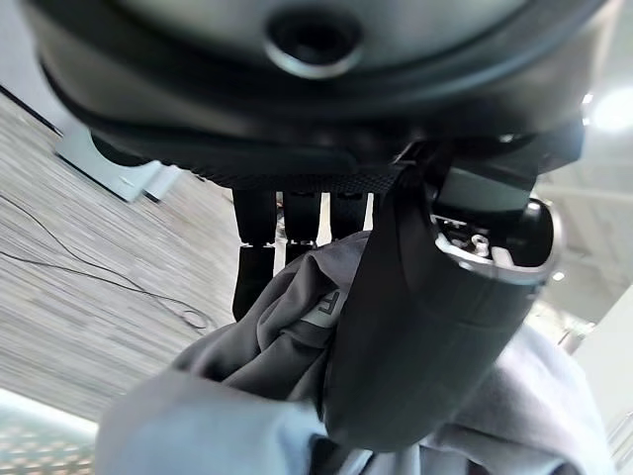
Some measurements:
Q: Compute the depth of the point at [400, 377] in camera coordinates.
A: The camera is 2.6 inches from the point at [400, 377].
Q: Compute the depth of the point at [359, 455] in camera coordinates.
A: The camera is 3.3 inches from the point at [359, 455].
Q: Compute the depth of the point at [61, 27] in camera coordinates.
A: The camera is 1.6 inches from the point at [61, 27].
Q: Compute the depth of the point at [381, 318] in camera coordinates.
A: The camera is 2.5 inches from the point at [381, 318].
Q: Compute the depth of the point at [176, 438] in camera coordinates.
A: The camera is 3.0 inches from the point at [176, 438].
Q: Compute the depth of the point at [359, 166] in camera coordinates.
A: The camera is 2.4 inches from the point at [359, 166].
